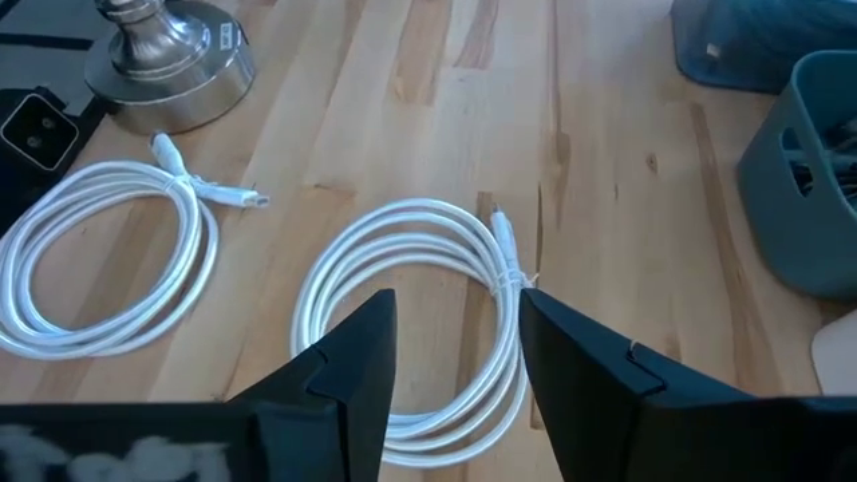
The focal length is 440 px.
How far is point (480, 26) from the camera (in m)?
0.408
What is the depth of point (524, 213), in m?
0.309
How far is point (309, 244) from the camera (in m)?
0.300
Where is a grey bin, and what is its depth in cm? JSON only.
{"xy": [801, 222], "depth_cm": 24.9}
